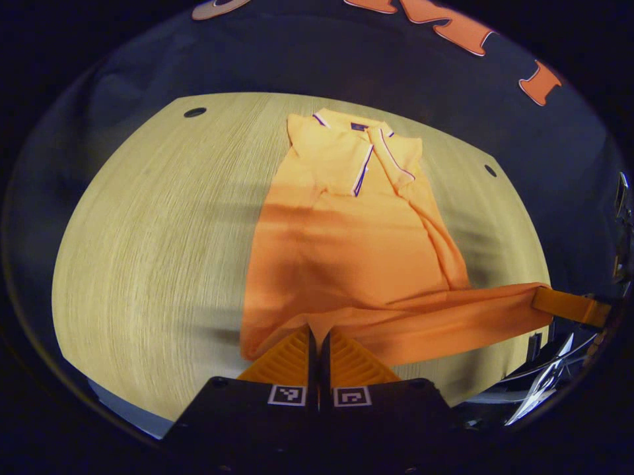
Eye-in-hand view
1. Estimate depth: the spot at (153, 221).
Estimated at 21.6 cm.
2. Could you estimate how far the spot at (417, 242) is from the camera?
That's 26.5 cm.
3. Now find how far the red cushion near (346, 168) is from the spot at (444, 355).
I'd need a view that shows the red cushion, and this one doesn't.
4. Please report the distance between the lens and the collar.
36.7 cm or so.
5. Estimate the distance from the camera to the smooth wood-grain table near (161, 263).
I'd estimate 19.4 cm.
